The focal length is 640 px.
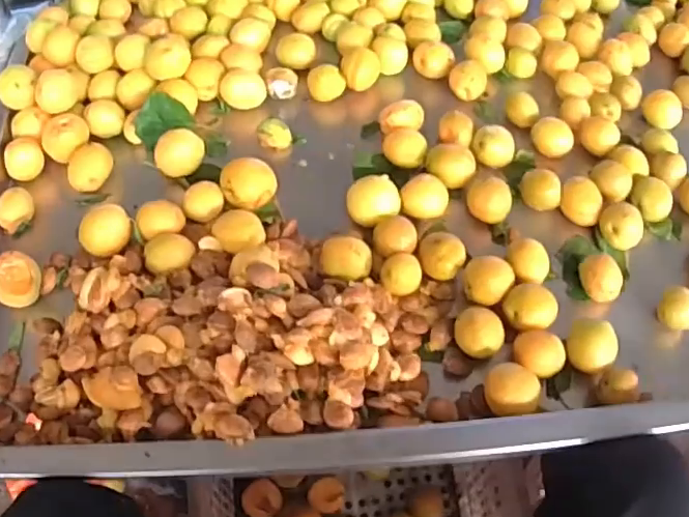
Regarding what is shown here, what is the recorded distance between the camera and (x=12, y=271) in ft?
1.794

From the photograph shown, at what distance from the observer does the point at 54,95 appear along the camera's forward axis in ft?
2.167

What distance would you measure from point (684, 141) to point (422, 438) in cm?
57.4

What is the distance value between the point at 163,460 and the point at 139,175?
0.347 meters

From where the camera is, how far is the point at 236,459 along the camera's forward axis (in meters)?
0.463

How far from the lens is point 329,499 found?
84.0 centimetres

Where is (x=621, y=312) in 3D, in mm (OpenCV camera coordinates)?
(286, 48, 610)

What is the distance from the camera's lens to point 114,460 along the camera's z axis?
0.454 metres

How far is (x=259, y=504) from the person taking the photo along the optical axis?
32.08 inches

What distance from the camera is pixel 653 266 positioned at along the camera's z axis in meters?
0.632

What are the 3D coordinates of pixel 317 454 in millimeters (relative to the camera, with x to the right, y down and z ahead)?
(-19, 150, 473)

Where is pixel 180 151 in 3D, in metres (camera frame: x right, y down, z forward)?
(-0.170, -0.115, 0.650)

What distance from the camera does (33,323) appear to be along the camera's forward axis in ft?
1.863

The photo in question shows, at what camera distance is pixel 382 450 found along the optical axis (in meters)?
0.476
